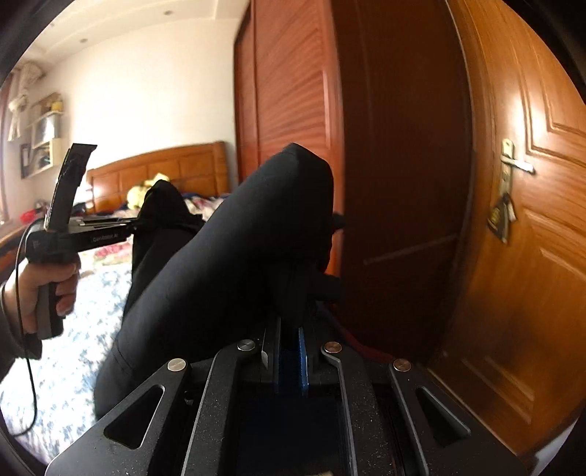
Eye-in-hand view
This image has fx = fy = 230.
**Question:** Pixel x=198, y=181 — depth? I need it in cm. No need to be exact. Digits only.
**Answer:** 184

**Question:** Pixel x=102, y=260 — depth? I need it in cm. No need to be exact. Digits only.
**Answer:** 84

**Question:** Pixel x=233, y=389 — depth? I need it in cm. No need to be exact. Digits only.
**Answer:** 6

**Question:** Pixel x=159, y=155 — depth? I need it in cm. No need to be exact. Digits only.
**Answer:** 170

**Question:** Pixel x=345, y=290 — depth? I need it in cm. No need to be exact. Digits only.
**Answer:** 47

